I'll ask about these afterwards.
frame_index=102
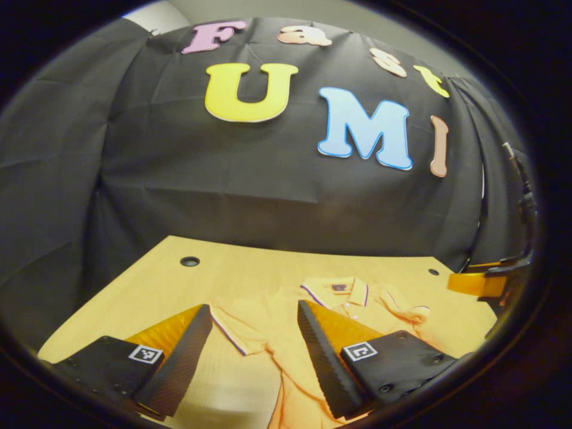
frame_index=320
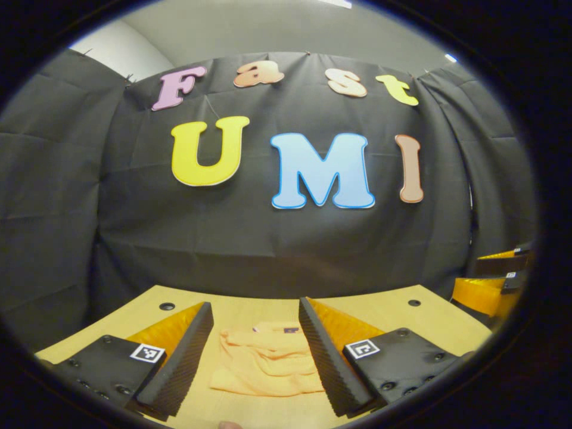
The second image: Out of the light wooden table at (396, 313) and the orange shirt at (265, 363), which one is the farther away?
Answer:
the light wooden table
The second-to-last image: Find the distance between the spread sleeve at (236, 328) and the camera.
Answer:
around 27.7 cm
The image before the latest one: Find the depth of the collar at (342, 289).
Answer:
around 43.8 cm
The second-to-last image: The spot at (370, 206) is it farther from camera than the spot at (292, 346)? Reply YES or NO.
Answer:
YES
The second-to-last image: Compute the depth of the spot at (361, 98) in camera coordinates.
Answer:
around 55.8 cm
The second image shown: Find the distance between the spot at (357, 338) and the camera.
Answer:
around 7.2 cm
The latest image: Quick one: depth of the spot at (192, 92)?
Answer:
around 67.5 cm
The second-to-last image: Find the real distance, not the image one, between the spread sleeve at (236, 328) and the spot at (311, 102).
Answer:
around 77.6 cm
